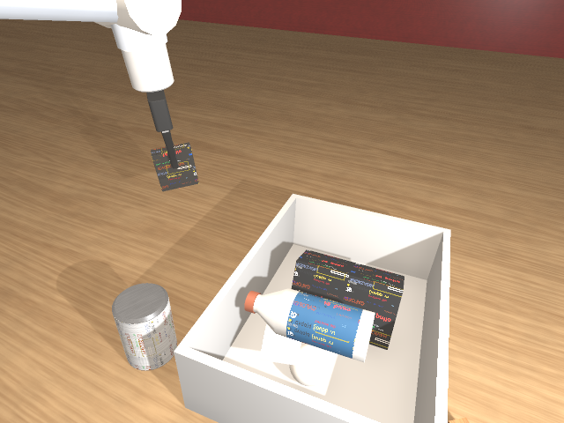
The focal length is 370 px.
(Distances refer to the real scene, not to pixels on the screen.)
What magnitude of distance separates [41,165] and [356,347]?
104.6 cm

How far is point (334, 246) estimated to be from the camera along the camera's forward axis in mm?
754

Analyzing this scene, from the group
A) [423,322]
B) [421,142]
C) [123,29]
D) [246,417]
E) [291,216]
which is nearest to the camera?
[246,417]

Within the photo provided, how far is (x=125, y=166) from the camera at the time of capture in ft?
3.545

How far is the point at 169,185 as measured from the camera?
75.5 centimetres

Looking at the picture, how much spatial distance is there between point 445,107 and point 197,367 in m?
1.650

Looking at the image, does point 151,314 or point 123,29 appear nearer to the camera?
point 151,314

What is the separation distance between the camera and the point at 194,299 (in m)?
0.656

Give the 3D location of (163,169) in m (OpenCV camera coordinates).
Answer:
(-0.236, -0.083, 0.730)

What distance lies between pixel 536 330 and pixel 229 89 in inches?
62.53

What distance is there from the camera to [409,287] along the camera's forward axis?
69.3 cm

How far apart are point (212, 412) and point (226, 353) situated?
0.327 ft

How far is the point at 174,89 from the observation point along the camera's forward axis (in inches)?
69.86

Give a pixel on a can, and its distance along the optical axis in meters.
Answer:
(145, 325), 0.484 meters

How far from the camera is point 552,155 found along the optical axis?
1251mm

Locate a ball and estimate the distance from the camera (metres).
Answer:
(311,366), 0.492 metres

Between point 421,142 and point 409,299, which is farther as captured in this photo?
point 421,142

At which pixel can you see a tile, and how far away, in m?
[279, 348], 0.507 m

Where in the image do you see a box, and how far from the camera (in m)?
(175, 174), 0.746 m

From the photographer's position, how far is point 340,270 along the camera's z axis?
564 millimetres

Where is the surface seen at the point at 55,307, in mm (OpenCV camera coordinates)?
(-388, 165, 628)
